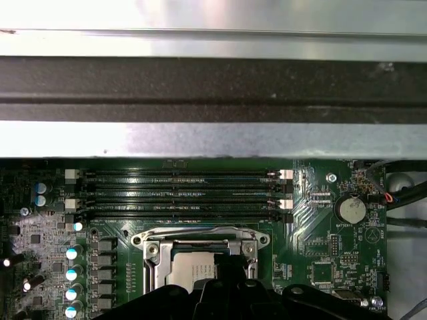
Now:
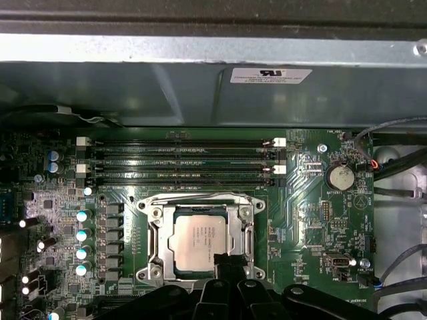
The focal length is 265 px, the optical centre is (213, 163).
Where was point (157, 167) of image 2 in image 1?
[153, 199]
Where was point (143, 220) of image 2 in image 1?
[138, 256]
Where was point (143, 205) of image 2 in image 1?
[138, 239]
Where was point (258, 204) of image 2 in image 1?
[262, 238]
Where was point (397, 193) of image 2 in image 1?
[411, 223]
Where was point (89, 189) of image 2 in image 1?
[79, 223]
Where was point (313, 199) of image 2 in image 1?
[321, 233]
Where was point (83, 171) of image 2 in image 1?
[73, 206]
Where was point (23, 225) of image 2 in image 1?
[7, 263]
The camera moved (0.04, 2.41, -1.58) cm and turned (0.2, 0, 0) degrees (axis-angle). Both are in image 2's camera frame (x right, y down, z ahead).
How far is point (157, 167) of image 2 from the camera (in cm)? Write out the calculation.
Same point in image 1: (153, 199)
Lens distortion: small
Without the rotation = (153, 199) rotated by (-0.2, 0, 0) degrees = (153, 200)
Shift in y = 200 − 167 = 33 px
Pixels from centre = 200 − 163 = 37 px
Depth = (focal length × move down − pixels from centre × move ahead) ÷ shift = (265 × 2.41 − 37 × (-1.58)) ÷ 33 = (638.65 − (-58.46)) ÷ 33 = 697.11 ÷ 33 = 21.1 cm
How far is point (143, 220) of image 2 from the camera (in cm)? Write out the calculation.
Same point in image 1: (138, 256)
Lens distortion: small
Without the rotation = (138, 256) rotated by (-0.2, 0, 0) degrees = (138, 257)
Shift in y = 257 − 220 = 37 px
Pixels from centre = 257 − 163 = 94 px
Depth = (focal length × move down − pixels from centre × move ahead) ÷ shift = (265 × 2.41 − 94 × (-1.58)) ÷ 37 = (638.65 − (-148.52)) ÷ 37 = 787.17 ÷ 37 = 21.3 cm
